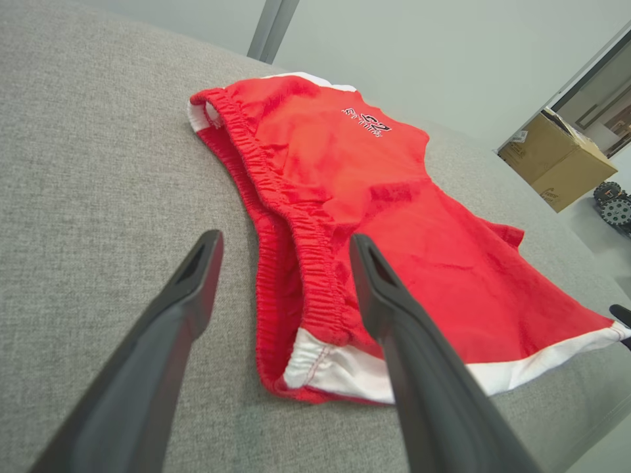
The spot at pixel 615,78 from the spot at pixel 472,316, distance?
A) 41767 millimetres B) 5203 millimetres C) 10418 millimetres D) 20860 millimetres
B)
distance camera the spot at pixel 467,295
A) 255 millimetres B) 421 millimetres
A)
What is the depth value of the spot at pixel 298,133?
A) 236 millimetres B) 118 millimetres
A)
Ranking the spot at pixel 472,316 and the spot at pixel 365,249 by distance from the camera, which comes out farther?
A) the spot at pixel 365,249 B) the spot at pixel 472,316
B)
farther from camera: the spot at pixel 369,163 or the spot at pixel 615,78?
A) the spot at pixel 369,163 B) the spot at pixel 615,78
B)
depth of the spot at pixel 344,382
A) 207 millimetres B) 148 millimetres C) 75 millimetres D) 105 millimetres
B)
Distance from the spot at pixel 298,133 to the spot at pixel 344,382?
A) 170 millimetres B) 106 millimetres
A)
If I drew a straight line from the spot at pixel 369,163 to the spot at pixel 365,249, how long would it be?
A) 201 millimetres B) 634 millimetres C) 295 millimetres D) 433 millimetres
A)
